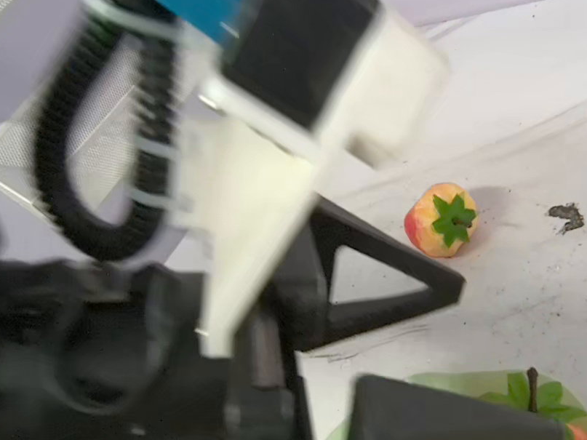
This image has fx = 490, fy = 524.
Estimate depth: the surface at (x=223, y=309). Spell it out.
Thirteen centimetres.
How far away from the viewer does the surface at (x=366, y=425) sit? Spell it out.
Ten centimetres.
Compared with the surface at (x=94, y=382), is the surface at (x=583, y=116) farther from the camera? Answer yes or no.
Yes.
